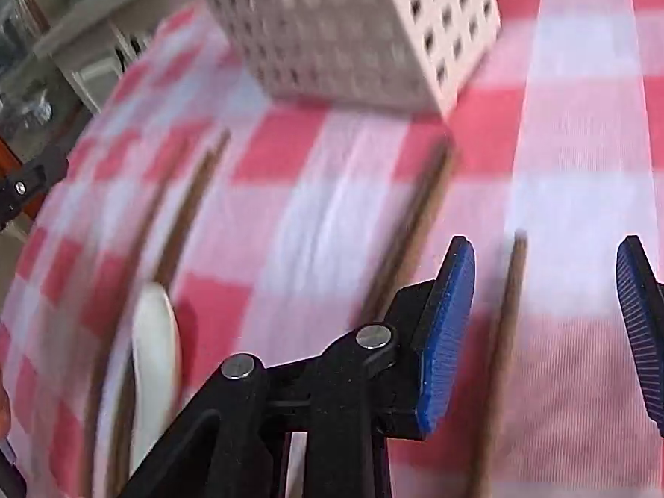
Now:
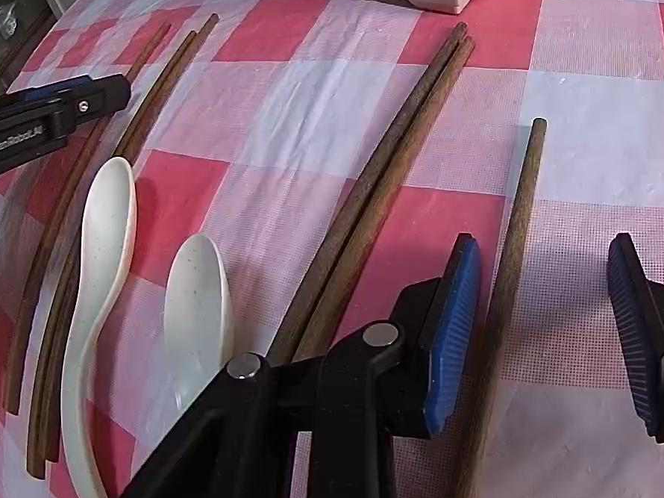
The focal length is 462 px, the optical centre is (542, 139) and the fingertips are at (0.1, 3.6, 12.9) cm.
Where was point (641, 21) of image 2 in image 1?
[623, 102]
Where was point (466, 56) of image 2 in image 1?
[452, 170]
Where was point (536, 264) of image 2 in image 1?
[521, 373]
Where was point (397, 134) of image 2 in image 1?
[393, 259]
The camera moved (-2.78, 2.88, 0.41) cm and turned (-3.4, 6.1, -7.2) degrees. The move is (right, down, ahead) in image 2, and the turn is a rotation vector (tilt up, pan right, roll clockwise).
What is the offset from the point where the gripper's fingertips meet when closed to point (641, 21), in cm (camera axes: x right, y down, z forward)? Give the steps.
In image 1: (623, 102)
Lens distortion: small
Without the rotation = (623, 102) rotated by (3.4, -6.1, 7.2) degrees = (579, 82)
Shift in x = 579 − 641 = -62 px
Pixels from centre = 579 − 542 = 37 px
Depth = (focal length × move right − pixels from centre × move ahead) ÷ shift = (462 × (-2.78) − 37 × 0.41) ÷ (-62) = (-1284.36 − 15.17) ÷ (-62) = -1299.53 ÷ (-62) = 21.0 cm
Right of the camera ≈ 4.6 cm
Down from the camera ≈ -5.6 cm
Offset = (right, down, depth) − fingertips = (4.6, -5.6, 21.0) − (0.1, 3.6, 12.9) = (4.5, -9.2, 8.1) cm
Would the fingertips close on that exact spot? no
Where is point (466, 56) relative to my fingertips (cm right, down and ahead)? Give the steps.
In image 1: (452, 170)
Lens distortion: small
Without the rotation = (452, 170) rotated by (3.4, -6.1, 7.2) degrees = (398, 128)
Shift in y = 128 − 56 = 72 px
Pixels from centre = 128 − 139 = -11 px
Depth = (focal length × move down − pixels from centre × move ahead) ÷ shift = (462 × 2.88 − (-11) × 0.41) ÷ 72 = (1330.56 − (-4.51)) ÷ 72 = 1335.07 ÷ 72 = 18.5 cm
Right of the camera = (x − centre x) × depth ÷ focal length = (466 − 542) × 18.5 ÷ 462 = -3.0 cm
Down from the camera = (y − centre y) × depth ÷ focal length = (56 − 139) × 18.5 ÷ 462 = -3.3 cm
Offset = (right, down, depth) − fingertips = (-3.0, -3.3, 18.5) − (0.1, 3.6, 12.9) = (-3.1, -6.9, 5.6) cm
Would the fingertips close on that exact spot? no
